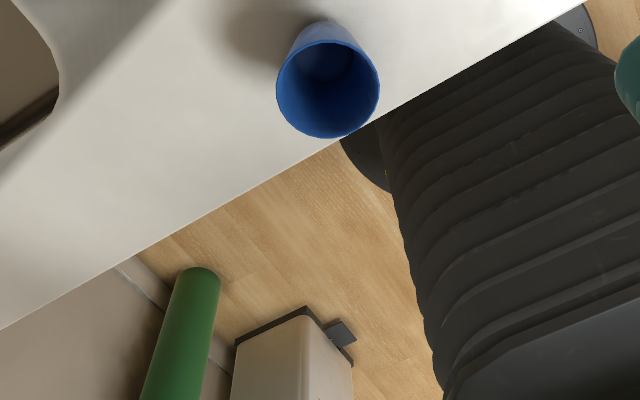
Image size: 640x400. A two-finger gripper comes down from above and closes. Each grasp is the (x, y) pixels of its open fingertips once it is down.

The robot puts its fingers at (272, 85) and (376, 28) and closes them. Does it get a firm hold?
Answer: Yes

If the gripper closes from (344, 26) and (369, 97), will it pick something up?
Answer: No

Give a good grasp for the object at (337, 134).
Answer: [[265, 60], [384, 50]]

